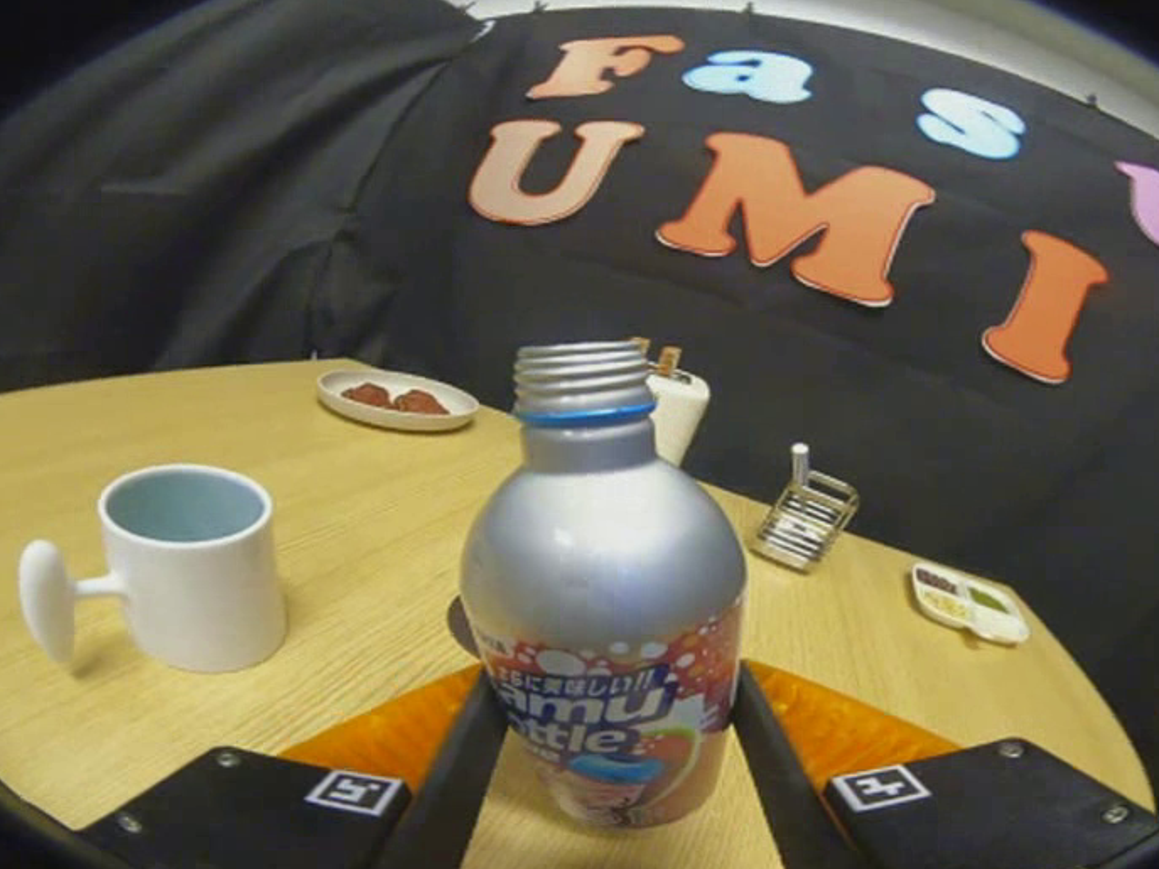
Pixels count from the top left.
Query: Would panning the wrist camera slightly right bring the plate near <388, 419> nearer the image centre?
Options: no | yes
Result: no
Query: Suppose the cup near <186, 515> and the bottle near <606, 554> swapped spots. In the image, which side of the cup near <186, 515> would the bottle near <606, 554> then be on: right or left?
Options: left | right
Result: left
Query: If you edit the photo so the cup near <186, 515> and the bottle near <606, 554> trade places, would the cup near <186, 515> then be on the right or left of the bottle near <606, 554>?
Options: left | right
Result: right
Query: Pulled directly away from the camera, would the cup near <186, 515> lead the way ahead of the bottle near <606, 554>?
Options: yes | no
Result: yes
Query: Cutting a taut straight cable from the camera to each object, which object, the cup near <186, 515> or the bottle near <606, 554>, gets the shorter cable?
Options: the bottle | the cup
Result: the bottle
